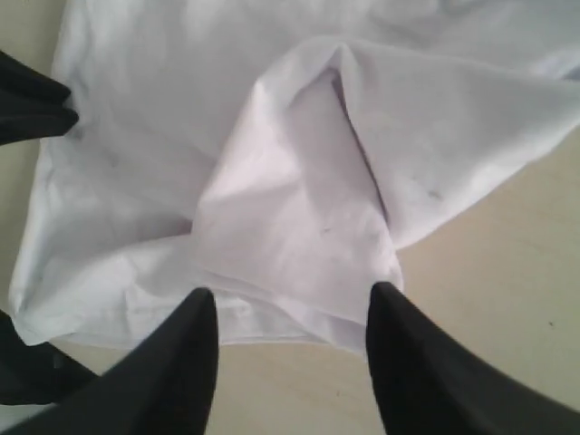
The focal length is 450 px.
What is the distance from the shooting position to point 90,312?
312 millimetres

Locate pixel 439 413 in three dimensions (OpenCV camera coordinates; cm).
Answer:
(2.4, 3.4, 7.1)

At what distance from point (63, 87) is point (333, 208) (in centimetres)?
19.3

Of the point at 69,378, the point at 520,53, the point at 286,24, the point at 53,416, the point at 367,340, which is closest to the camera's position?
the point at 53,416

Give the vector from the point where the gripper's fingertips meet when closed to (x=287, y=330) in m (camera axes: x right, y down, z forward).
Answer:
(-0.002, 0.041, 0.131)

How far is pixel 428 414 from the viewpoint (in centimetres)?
7.6

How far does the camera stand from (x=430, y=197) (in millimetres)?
168

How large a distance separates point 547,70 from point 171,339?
0.573 ft

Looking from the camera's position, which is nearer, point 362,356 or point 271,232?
point 271,232

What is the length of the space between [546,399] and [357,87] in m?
0.133

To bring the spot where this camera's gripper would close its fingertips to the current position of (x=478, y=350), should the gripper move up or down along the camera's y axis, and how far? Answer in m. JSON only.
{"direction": "down", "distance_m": 0.039}

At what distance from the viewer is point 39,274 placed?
1.043ft

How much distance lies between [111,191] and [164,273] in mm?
62

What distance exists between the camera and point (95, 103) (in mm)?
277

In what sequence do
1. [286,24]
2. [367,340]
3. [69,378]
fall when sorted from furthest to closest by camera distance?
[69,378] > [286,24] > [367,340]

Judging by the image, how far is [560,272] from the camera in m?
0.195

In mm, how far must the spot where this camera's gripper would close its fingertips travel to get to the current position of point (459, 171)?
79

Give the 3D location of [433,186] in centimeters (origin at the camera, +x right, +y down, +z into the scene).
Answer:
(5.3, -0.4, 16.4)

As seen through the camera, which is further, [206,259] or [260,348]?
[260,348]

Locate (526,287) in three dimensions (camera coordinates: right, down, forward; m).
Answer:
(0.106, 0.041, 0.202)

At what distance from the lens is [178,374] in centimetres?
8.5

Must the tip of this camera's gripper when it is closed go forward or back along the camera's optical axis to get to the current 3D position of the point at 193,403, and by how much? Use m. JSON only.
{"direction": "back", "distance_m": 0.024}

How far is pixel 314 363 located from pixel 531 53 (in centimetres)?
18.5

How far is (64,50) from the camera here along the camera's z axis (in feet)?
0.904

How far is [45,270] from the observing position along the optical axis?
0.317m
